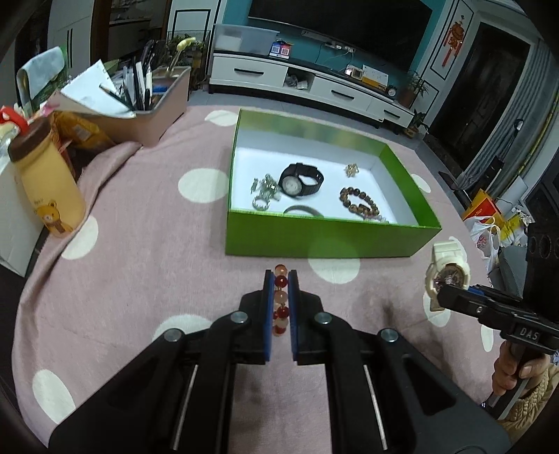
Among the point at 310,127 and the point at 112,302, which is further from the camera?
the point at 310,127

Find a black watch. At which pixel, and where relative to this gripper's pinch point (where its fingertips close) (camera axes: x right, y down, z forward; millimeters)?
(300, 180), offset (29, -89, 148)

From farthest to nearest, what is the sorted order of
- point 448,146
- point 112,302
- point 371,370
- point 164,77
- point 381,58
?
point 448,146 → point 381,58 → point 164,77 → point 112,302 → point 371,370

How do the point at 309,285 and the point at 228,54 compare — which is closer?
the point at 309,285

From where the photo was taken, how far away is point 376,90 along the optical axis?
1.624 m

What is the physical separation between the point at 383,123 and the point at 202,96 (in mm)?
1846

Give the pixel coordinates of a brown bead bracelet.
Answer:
[360, 201]

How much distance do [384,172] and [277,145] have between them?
204 millimetres

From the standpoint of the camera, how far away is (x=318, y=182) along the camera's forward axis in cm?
32.1

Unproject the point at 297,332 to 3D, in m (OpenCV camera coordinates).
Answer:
(0.007, 0.042, 0.073)

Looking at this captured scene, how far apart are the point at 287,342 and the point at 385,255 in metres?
0.176

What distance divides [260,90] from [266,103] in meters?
0.142

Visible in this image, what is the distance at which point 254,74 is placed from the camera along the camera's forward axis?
1.407 metres

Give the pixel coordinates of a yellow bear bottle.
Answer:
[49, 196]

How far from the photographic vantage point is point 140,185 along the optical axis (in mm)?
246

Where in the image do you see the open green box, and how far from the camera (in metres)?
[314,234], 0.202 metres

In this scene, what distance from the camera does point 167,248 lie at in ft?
0.676

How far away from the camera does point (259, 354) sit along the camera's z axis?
63 millimetres

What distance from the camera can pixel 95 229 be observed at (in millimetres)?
188

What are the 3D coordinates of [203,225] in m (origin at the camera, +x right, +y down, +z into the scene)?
(-0.088, 0.004, 0.236)

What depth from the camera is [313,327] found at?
0.075 meters

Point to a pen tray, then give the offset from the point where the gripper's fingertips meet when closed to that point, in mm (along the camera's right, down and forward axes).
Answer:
(154, 108), offset (-194, -209, 127)
